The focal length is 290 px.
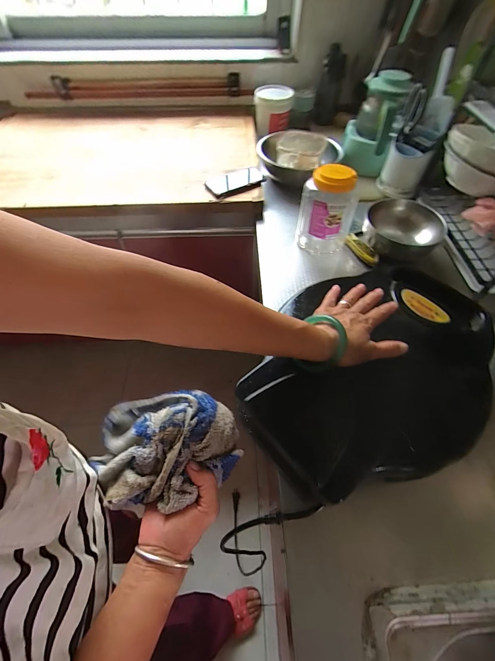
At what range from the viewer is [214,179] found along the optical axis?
800 millimetres

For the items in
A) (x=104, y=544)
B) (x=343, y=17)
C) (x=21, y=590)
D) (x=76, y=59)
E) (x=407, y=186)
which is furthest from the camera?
(x=76, y=59)

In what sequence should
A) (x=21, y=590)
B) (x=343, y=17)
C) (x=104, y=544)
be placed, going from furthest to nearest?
(x=343, y=17) → (x=104, y=544) → (x=21, y=590)

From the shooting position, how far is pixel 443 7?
0.700m

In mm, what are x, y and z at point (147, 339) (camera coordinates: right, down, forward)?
(-101, 9, 291)

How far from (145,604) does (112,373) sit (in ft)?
3.905

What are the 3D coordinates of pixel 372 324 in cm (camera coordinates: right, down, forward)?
(17.0, -0.8, 38.8)

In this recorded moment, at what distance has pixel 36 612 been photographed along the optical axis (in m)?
0.212

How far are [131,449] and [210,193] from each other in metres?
0.661

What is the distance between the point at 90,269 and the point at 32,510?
0.174 m

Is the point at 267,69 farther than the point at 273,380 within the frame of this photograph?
Yes

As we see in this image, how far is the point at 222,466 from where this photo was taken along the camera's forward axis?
0.336 meters

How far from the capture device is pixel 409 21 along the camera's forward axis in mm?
773

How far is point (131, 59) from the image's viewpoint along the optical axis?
102.7cm

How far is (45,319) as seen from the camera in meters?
0.207

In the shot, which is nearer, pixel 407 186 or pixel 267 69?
pixel 407 186

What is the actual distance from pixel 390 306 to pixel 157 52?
1259mm

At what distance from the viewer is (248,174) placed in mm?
824

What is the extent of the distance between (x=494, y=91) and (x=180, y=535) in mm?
912

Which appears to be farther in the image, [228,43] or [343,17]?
[228,43]

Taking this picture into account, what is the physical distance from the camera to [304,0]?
2.756ft

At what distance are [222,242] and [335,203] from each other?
0.431m

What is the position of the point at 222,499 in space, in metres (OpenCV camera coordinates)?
(-0.096, 0.648, 1.106)
